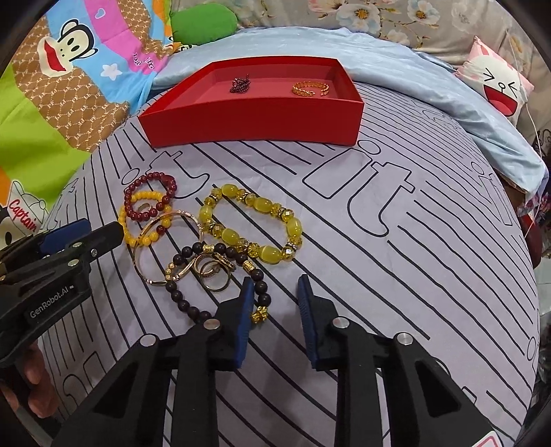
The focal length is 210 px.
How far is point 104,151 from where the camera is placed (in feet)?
0.795

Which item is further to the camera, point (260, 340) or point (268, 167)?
point (268, 167)

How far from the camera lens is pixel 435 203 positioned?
15.3 cm

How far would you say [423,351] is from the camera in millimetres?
54

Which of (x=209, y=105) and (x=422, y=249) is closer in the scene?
(x=422, y=249)

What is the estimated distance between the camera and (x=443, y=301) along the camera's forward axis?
0.109m

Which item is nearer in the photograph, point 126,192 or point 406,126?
point 126,192

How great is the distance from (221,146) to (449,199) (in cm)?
23.5

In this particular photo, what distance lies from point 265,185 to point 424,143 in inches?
8.25

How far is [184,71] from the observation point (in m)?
0.336

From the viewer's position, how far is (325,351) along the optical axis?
66 mm

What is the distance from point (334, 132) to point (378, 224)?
0.324ft

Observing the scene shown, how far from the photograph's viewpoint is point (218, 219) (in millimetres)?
156

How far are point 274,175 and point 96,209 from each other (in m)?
0.201

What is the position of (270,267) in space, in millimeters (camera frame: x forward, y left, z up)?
(134, 4, -23)

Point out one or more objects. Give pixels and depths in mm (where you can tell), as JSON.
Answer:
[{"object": "dark bead bracelet", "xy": [175, 293]}, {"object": "red box", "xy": [255, 127], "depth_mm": 189}, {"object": "chunky yellow bracelet", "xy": [228, 236]}, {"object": "thin gold bangle", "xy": [172, 216]}]

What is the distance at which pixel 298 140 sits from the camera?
0.198m

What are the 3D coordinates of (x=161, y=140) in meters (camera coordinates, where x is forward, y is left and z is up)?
(0.207, 0.135, 0.107)
